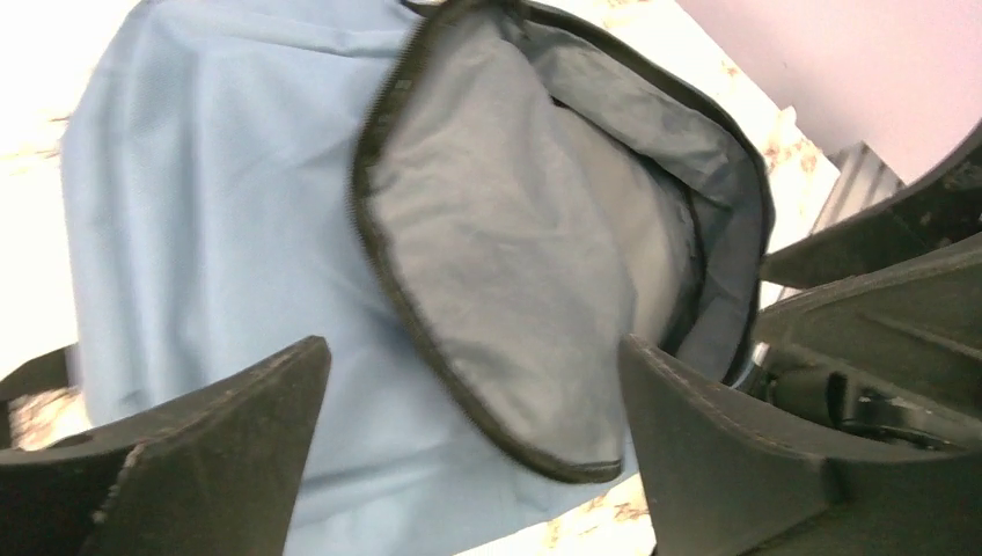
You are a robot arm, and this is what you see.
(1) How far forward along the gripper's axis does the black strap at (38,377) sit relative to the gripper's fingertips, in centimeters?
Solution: about 5.7cm
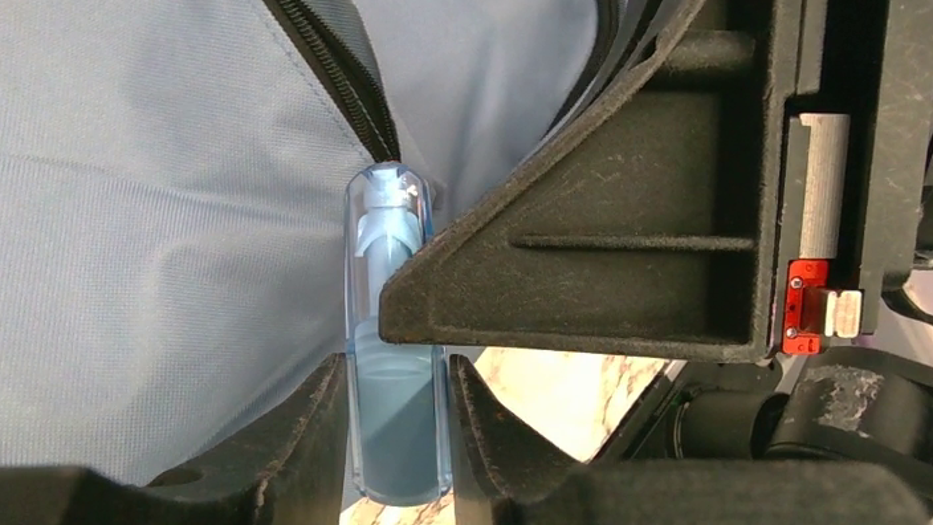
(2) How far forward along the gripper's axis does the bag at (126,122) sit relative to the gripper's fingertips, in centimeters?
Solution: about 8.0cm
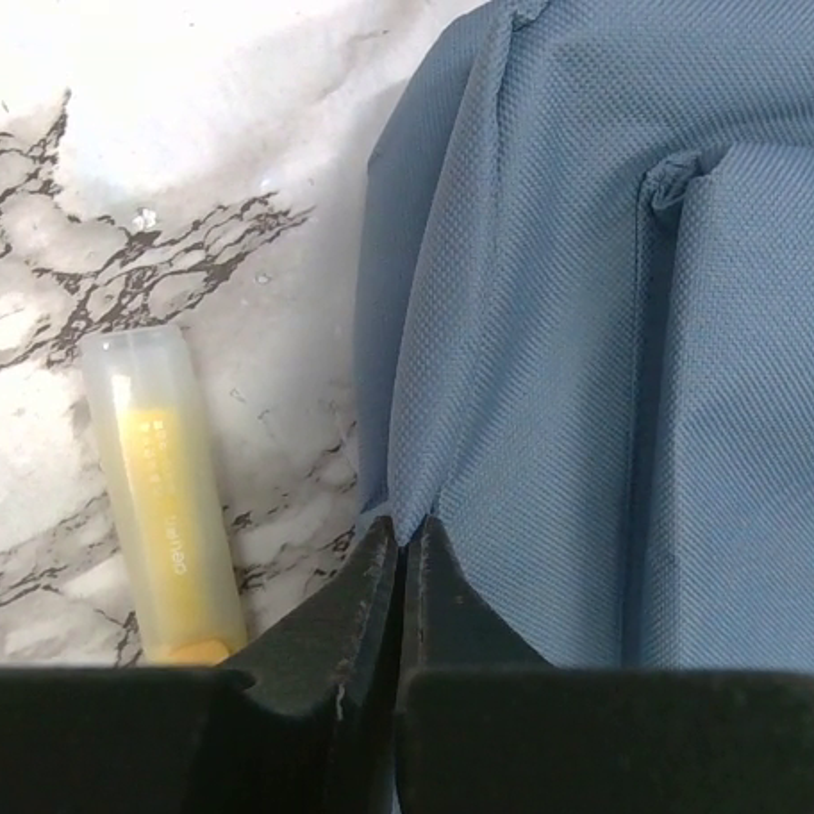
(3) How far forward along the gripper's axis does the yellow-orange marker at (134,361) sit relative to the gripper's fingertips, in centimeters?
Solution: about 4.2cm
